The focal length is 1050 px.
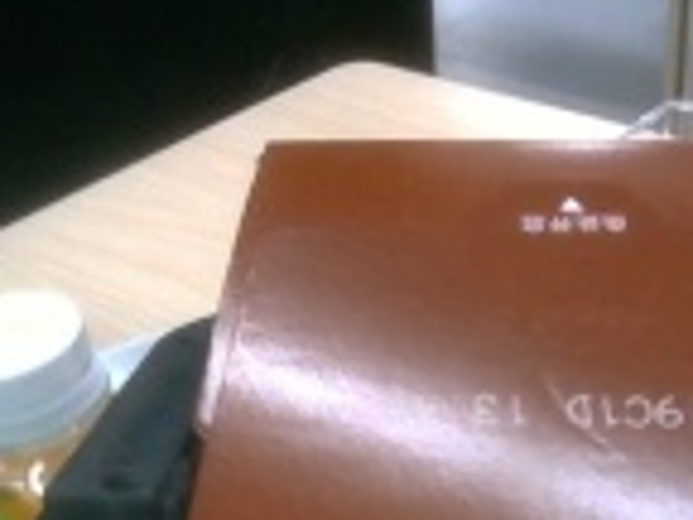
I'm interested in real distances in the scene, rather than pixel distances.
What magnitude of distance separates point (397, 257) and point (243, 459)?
23 millimetres

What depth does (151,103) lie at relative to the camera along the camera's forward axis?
1.577 m

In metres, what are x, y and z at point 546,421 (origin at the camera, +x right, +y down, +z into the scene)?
(0.014, 0.011, 0.072)

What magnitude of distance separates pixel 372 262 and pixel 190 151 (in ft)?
1.959

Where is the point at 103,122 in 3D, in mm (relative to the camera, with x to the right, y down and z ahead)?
(-336, -191, 1524)

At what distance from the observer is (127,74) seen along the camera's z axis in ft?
5.020

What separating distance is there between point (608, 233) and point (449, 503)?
3.1cm

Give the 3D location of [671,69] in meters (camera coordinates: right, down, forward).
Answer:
(0.577, -0.337, 1.826)

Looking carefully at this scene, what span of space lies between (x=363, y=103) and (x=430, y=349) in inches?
25.11

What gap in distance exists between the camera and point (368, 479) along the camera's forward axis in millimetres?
70

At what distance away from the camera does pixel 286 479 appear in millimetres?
70

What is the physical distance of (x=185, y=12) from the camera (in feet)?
5.144

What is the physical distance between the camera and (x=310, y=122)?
27.18 inches

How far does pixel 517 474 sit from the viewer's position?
0.226 feet

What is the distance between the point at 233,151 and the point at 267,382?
59.7 cm

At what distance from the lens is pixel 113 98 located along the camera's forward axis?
152.6cm

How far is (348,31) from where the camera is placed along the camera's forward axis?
161.9cm
